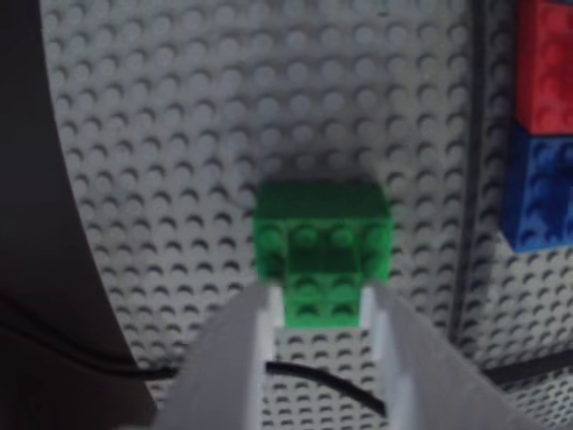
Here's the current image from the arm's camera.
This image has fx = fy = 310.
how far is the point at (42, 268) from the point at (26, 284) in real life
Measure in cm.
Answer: Around 1.6 cm.
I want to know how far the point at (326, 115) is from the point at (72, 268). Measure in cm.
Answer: Around 15.0 cm.
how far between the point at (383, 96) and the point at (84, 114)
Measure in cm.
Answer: Around 12.6 cm.
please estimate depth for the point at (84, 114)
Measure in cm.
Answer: Around 13.4 cm.
